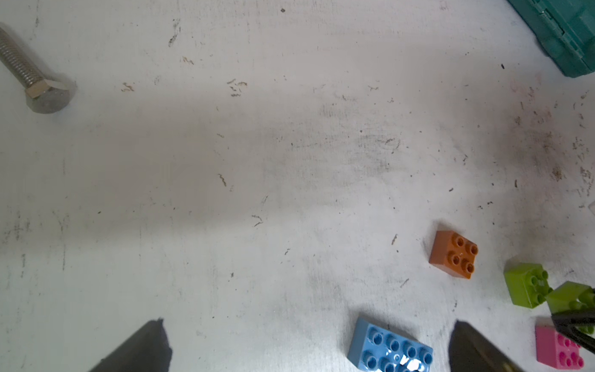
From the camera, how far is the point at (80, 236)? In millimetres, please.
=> 205mm
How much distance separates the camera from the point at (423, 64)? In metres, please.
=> 0.306m
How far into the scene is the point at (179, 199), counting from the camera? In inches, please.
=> 8.8in
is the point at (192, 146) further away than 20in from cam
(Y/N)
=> N
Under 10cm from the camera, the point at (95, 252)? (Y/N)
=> N
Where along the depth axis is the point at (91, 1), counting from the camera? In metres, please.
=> 0.228m
